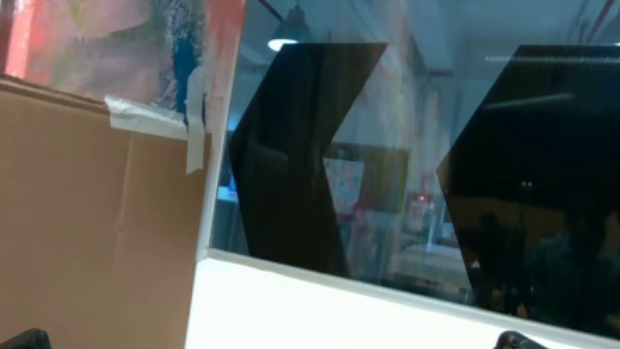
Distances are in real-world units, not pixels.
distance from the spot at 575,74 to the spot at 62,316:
83.2 cm
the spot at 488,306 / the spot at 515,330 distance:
4.9 cm
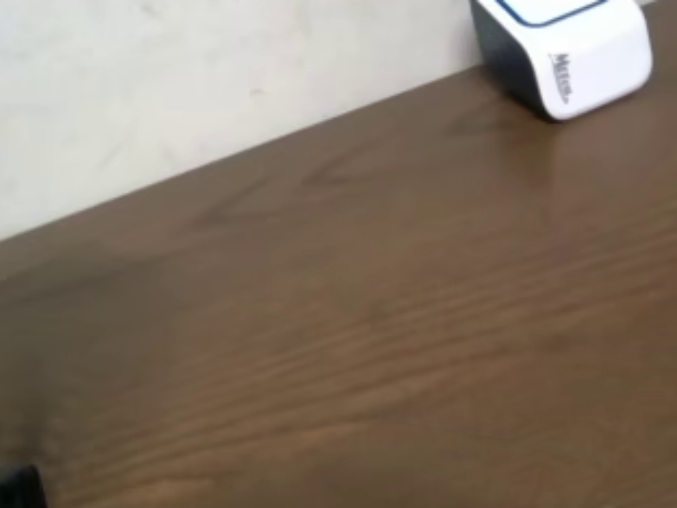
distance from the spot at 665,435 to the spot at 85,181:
49.2 cm
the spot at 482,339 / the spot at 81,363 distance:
24.1 cm
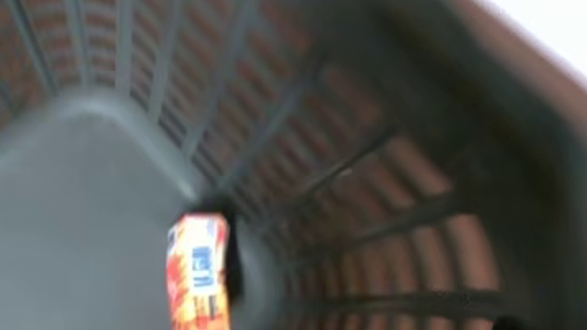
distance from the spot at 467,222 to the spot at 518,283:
2.5 cm
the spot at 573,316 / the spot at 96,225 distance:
28.5 cm
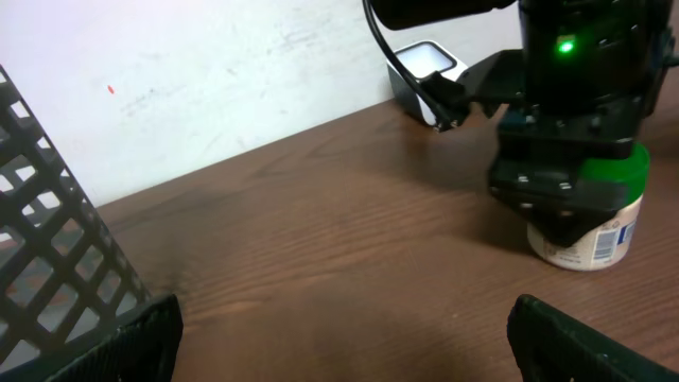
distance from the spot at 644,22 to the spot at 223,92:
51.5 cm
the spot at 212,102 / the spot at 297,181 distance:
20.9 cm
